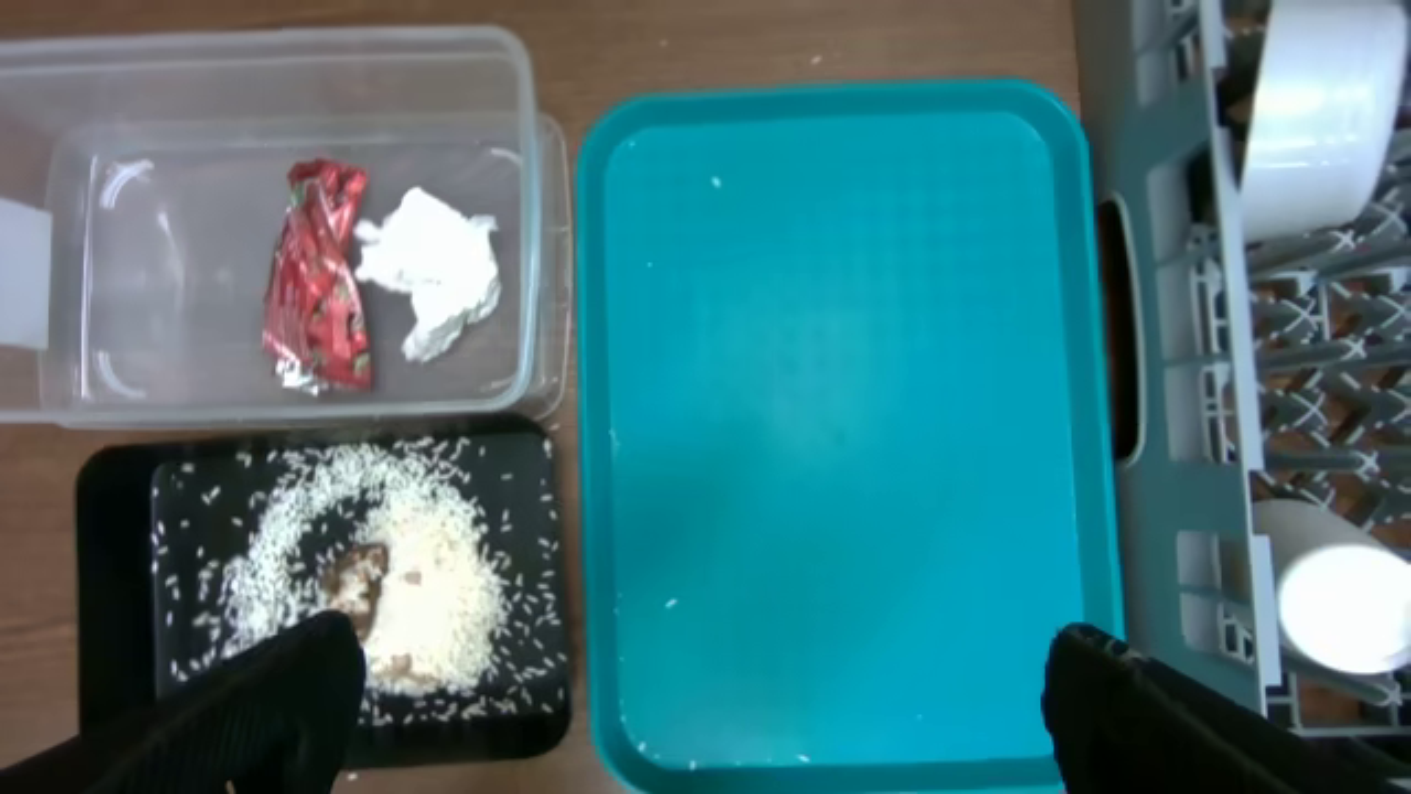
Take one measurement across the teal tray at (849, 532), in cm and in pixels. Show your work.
Real size ≈ 30.5 cm
Edge pixels: (583, 449), (1107, 430)
Apparent size = √((1107 − 583)² + (449 − 430)²) = 524 px
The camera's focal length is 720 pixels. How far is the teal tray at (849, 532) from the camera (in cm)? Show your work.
Depth = focal length × real size ÷ apparent size = 720 × 30.5 ÷ 524 = 41.9 cm
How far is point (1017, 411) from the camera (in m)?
0.42
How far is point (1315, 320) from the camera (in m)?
0.41
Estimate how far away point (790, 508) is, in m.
0.42
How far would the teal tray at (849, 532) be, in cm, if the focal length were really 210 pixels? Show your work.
Depth = focal length × real size ÷ apparent size = 210 × 30.5 ÷ 524 = 12.2 cm
